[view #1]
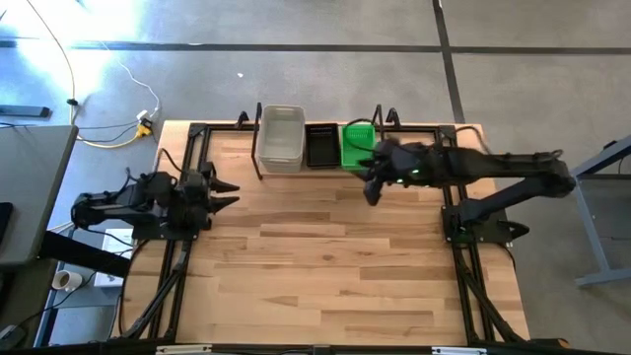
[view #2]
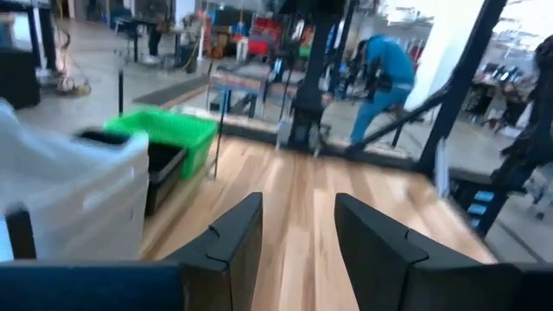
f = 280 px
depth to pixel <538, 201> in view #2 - 8.7 ft
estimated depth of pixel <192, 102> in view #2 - 11.4 ft
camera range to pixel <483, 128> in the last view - 13.1 ft
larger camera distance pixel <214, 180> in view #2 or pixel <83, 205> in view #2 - pixel <214, 180> in view #2
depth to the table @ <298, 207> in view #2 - 1.7 ft
